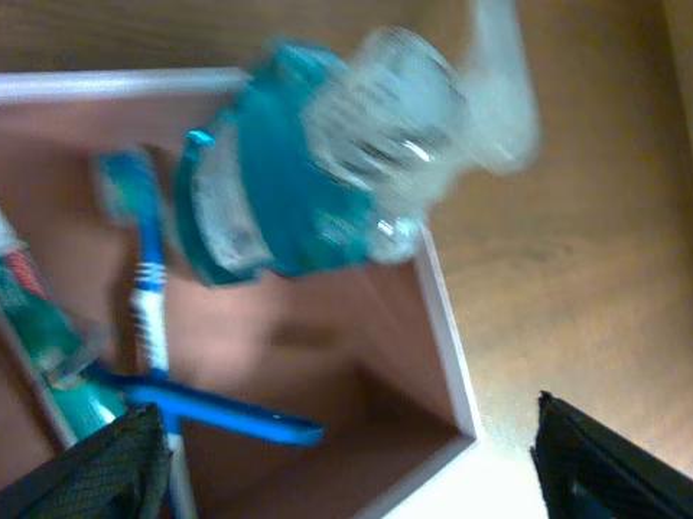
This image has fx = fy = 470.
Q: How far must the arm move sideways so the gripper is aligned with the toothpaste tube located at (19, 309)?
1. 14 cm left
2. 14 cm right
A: 1.
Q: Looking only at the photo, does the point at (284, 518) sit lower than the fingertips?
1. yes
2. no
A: 1.
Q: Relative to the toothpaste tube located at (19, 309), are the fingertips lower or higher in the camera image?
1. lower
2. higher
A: 1.
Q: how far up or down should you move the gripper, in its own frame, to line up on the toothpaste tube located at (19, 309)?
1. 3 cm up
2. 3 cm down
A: 2.
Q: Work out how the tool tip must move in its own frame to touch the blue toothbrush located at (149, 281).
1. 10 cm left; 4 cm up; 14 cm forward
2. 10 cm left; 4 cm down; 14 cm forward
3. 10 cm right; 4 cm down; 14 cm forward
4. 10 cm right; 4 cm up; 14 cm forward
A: 2.
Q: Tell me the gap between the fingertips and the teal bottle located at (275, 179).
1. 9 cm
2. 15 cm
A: 1.
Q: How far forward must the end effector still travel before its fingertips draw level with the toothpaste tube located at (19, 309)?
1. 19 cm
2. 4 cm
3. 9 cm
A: 3.
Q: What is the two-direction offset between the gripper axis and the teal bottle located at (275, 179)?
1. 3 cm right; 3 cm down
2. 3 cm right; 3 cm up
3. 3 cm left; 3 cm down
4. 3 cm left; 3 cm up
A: 4.
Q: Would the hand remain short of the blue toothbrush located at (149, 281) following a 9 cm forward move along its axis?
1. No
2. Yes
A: 2.
